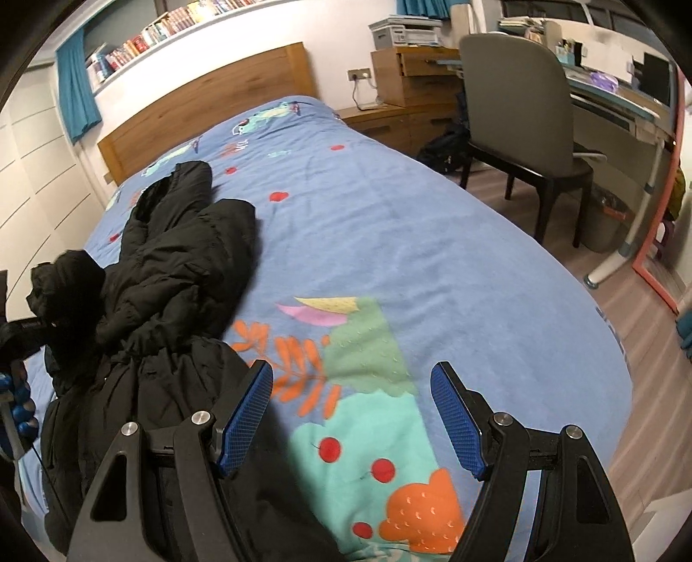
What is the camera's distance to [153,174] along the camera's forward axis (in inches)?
37.86

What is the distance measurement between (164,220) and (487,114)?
97.8cm

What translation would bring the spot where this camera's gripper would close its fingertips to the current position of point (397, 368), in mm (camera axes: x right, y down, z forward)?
(41, 30, 100)

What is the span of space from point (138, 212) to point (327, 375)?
66.6cm

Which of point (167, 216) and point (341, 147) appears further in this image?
point (341, 147)

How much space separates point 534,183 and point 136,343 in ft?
3.308

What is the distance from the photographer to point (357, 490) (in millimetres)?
167

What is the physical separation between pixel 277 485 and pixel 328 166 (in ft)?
2.040

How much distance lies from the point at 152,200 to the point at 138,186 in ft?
2.327

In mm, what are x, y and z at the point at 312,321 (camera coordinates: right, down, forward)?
(-41, 29, 278)

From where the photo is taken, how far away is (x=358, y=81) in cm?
142.9

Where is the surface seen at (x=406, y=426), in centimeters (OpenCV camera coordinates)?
(4.5, 10.8, 19.5)

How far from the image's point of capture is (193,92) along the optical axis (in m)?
1.092

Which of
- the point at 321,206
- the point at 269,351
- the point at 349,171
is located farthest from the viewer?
the point at 349,171

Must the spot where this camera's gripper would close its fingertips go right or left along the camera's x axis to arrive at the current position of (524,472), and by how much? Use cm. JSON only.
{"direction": "right", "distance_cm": 4.4}

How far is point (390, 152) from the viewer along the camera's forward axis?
606mm

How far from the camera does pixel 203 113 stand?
4.001 ft

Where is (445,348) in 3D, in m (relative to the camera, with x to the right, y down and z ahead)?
(0.088, 0.050, 0.232)

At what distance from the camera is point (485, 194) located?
1.231m

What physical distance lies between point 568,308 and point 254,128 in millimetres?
1373

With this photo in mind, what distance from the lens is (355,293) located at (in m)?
0.295

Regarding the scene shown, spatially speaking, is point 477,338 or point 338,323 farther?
point 338,323

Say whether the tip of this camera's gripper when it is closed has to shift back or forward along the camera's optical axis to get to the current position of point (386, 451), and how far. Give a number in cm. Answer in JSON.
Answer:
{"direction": "forward", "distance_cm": 5.5}

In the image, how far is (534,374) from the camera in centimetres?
19.6

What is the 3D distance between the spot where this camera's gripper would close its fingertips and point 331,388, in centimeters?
11.2

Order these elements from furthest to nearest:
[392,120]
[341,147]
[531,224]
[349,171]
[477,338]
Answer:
[392,120] → [531,224] → [341,147] → [349,171] → [477,338]
